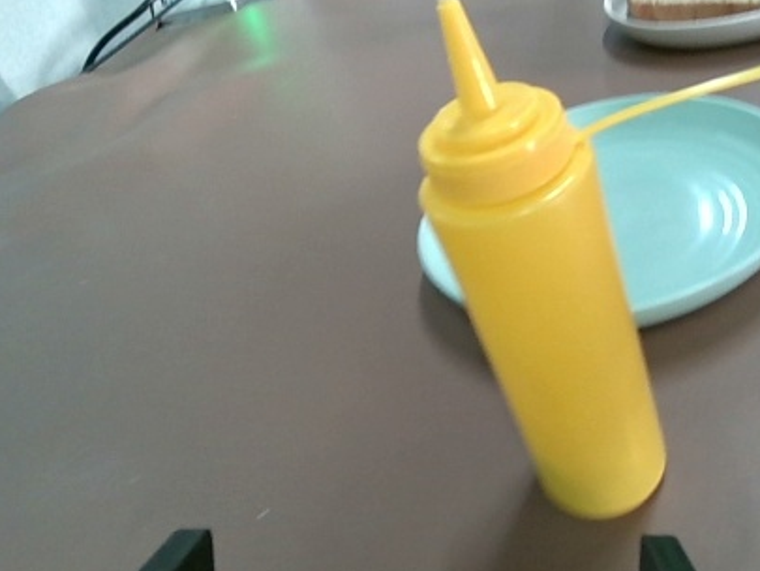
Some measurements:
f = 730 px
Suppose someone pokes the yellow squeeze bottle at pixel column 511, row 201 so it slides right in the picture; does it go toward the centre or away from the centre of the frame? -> away from the centre
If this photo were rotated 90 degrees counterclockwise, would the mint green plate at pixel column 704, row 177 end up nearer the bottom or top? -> top
